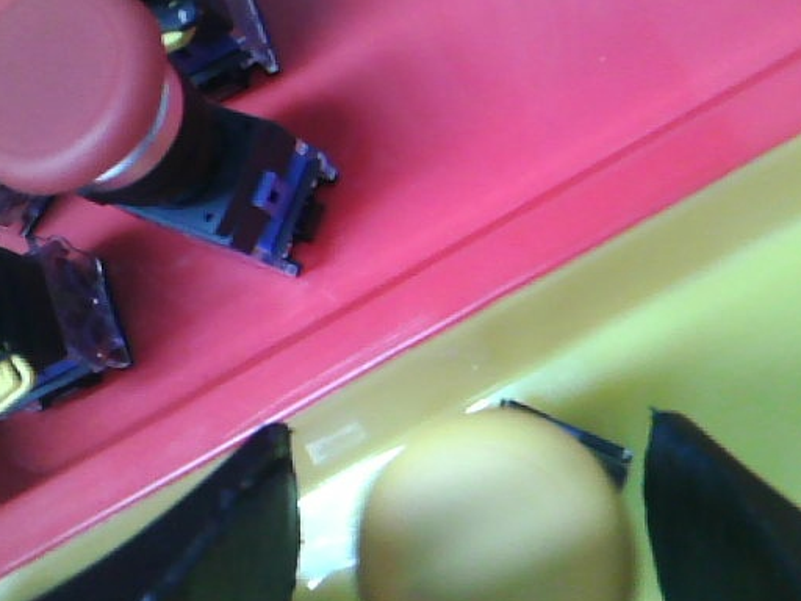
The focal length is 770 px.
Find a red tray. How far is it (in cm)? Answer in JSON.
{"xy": [563, 82], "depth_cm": 19.6}
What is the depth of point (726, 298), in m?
0.18
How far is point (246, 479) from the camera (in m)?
0.09
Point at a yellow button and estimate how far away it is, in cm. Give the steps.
Position in the image: (493, 534)
Edges: (359, 532), (629, 532)
Size in the image = 629 - 359 = 270 px
Physical size ≈ 3.7 cm
Depth = focal length × physical size / size in the image = 770 × 3.7 / 270 = 10.6 cm
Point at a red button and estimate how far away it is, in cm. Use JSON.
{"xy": [72, 88], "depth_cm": 12.9}
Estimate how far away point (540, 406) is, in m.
0.18
